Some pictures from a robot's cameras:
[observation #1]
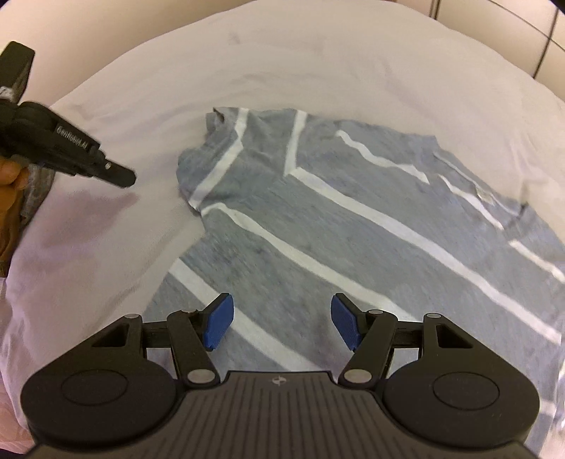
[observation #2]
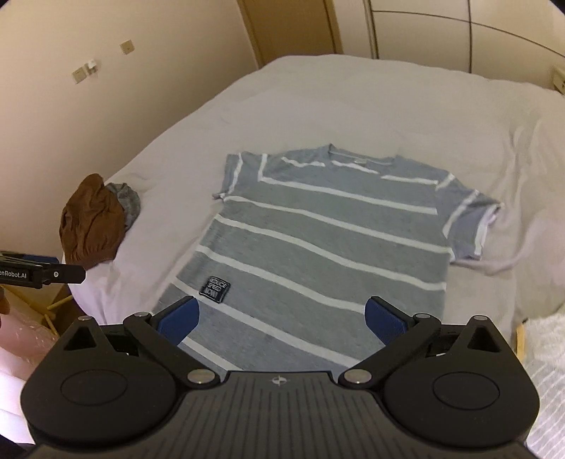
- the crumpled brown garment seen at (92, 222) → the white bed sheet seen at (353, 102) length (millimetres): 838
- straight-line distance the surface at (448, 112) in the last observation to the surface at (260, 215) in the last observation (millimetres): 661
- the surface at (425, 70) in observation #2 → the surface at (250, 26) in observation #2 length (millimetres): 2018
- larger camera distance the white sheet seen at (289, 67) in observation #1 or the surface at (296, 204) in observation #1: white sheet seen at (289, 67) in observation #1
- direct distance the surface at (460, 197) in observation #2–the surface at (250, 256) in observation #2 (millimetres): 426
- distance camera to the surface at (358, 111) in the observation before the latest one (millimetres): 319
